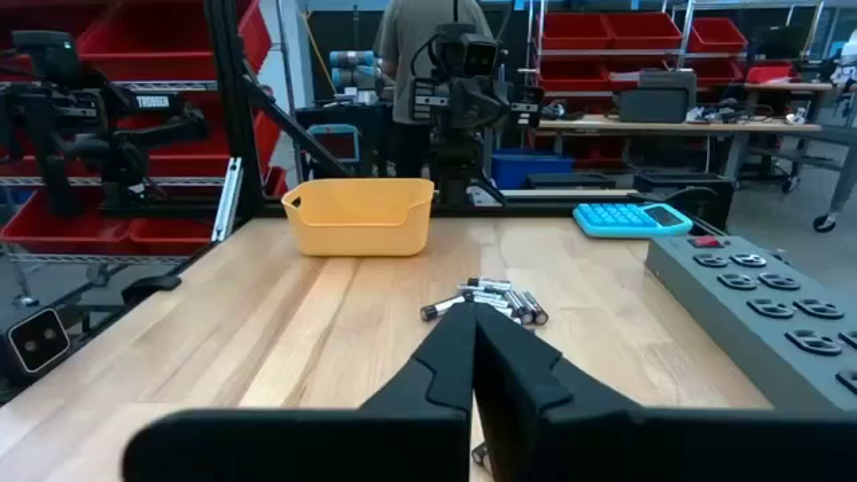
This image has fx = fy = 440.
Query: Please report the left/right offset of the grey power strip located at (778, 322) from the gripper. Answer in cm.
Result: 27.5 cm right
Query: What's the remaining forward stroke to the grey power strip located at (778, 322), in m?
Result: 0.213 m
